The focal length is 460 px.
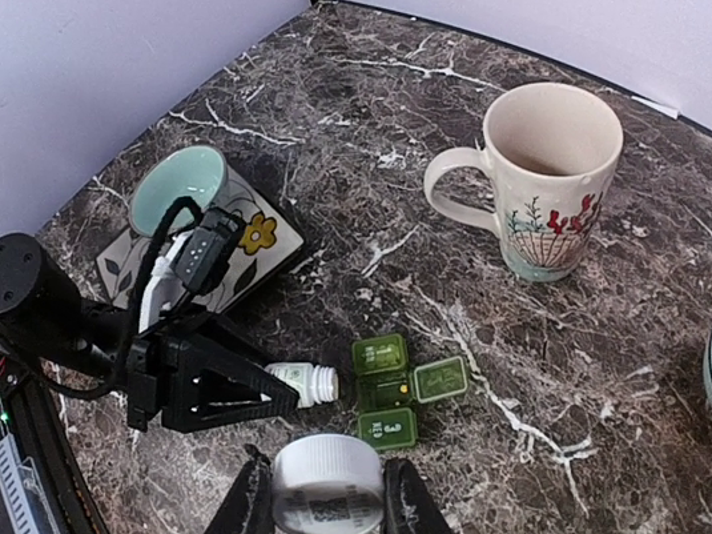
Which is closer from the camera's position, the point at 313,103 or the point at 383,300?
the point at 383,300

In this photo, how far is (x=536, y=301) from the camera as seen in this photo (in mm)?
353

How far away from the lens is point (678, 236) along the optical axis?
341 millimetres

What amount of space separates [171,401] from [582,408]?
28.6 cm

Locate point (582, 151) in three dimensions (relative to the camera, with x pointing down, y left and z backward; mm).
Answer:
(-82, -166, -298)

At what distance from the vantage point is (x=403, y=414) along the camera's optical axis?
1.016 feet

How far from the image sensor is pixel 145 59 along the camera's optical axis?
2.074ft

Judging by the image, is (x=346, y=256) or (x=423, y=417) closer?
(x=423, y=417)

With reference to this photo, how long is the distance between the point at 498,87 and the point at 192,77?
1.687 ft

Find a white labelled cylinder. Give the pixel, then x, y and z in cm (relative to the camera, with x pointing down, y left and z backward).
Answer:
(328, 481), at (4.1, 0.5, -8.1)

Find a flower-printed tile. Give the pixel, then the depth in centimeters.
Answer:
[261, 237], 45.0 centimeters

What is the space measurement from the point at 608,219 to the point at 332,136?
31.7cm

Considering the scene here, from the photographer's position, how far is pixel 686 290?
1.038 feet

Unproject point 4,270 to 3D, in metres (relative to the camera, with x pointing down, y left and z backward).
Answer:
(0.005, 0.210, -0.218)

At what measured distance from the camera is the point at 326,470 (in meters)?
0.08

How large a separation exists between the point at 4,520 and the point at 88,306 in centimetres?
33.0

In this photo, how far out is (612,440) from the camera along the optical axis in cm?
28.0

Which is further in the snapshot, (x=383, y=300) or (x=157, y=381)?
(x=383, y=300)

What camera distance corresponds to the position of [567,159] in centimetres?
31.2
